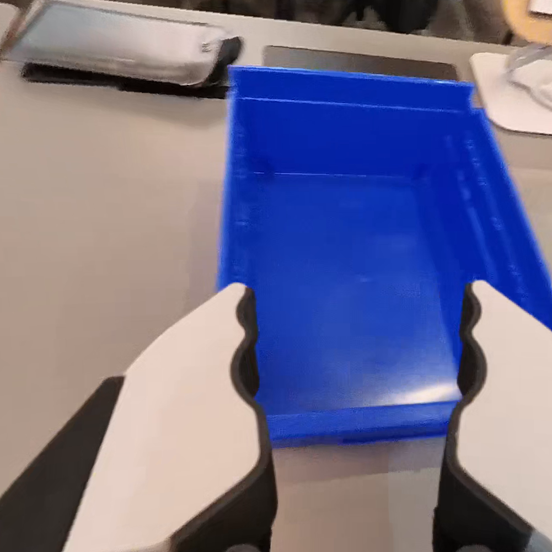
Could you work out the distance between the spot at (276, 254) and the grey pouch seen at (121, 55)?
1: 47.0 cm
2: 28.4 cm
2
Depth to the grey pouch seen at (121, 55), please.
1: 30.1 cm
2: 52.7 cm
2
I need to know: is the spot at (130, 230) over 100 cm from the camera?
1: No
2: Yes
1
